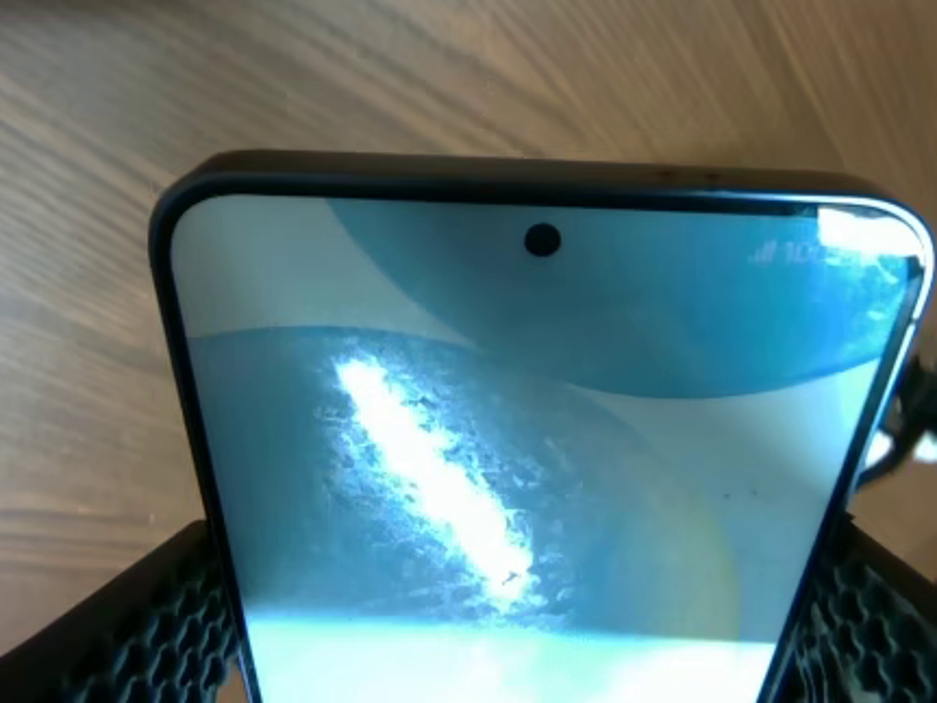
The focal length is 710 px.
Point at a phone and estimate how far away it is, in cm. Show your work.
Position in the image: (535, 366)
Edges: (188, 427), (875, 427)
Size in pixels = 875 − 188 = 687 px
Physical size ≈ 7.4 cm
Distance = focal length × physical size ÷ size in pixels = 710 × 7.4 ÷ 687 = 7.6 cm
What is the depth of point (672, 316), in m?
0.069
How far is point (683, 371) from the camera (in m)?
0.072
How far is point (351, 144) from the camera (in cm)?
27.3
